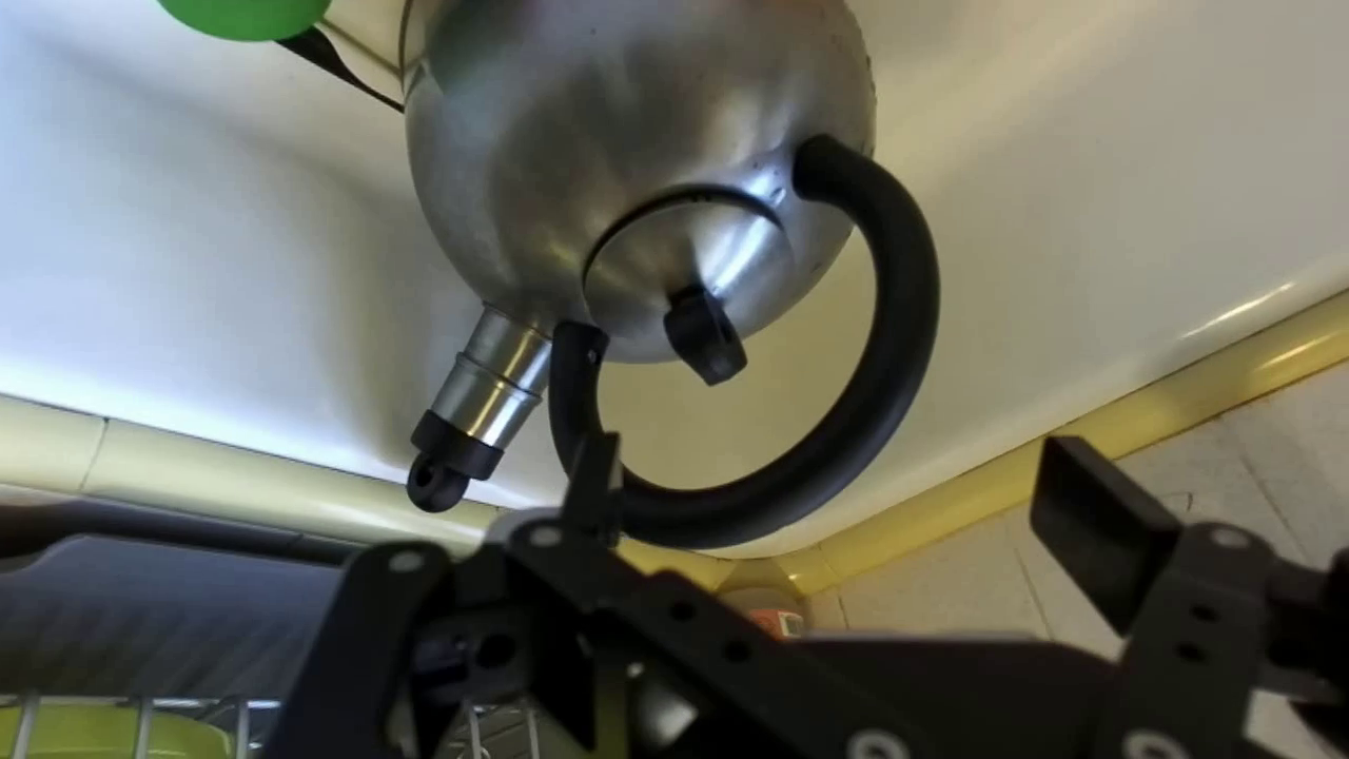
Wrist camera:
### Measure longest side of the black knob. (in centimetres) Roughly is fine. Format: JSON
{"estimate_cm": 3}

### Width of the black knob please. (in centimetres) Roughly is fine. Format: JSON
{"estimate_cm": 2}

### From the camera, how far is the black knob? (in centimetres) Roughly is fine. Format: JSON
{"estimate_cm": 25}

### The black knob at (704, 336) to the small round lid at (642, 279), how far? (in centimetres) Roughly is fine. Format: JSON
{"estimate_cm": 3}

